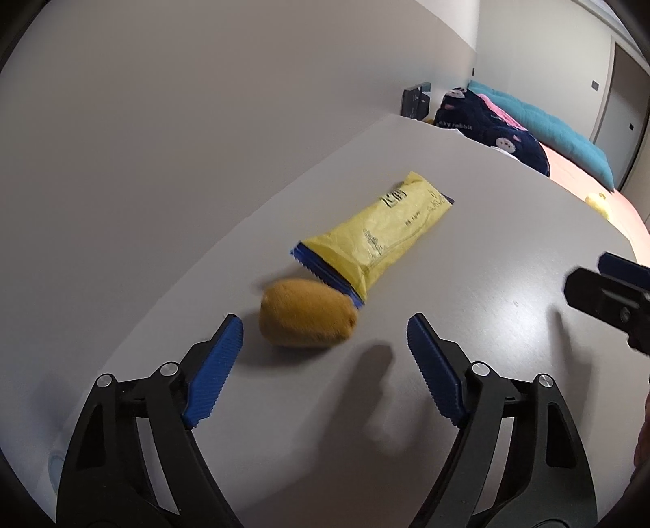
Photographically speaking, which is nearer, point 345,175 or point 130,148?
point 130,148

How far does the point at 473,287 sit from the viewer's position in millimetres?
148

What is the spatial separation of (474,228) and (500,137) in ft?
1.31

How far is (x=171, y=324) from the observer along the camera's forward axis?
132 mm

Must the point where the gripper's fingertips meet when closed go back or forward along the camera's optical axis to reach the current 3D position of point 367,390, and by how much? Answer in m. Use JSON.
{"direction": "back", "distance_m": 0.019}

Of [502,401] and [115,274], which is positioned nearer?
[502,401]

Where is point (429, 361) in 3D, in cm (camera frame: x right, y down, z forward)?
(3.9, 3.9, 8.5)

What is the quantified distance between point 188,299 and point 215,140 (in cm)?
10.3

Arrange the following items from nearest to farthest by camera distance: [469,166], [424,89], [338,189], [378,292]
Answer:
1. [378,292]
2. [338,189]
3. [469,166]
4. [424,89]

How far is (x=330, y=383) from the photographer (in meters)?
0.11

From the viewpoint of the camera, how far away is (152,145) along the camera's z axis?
0.320ft

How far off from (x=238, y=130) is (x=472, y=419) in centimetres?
18.7

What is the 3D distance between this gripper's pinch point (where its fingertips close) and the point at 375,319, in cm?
2.8

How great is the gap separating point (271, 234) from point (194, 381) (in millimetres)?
129

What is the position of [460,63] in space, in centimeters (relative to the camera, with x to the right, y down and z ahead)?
(62.5, -91.9, 77.8)

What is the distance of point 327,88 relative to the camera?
0.641 ft

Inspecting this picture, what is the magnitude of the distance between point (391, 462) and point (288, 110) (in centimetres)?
23.9

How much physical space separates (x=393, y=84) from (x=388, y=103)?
3.4 centimetres

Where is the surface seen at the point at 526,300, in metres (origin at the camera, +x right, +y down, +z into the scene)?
(0.145, 0.030, 0.139)

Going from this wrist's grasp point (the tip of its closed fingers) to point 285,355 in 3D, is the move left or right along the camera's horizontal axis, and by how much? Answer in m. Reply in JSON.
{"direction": "left", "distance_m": 0.021}

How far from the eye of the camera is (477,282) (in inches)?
5.90

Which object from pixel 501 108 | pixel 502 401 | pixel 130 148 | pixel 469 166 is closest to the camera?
pixel 502 401

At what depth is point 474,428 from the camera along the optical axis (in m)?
0.05

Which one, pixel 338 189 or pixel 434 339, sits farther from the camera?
pixel 338 189

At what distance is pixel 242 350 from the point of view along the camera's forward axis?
4.91 inches

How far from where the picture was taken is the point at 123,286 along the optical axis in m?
0.11

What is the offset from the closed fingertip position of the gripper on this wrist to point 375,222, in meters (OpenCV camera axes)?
(0.028, -0.056, 0.011)
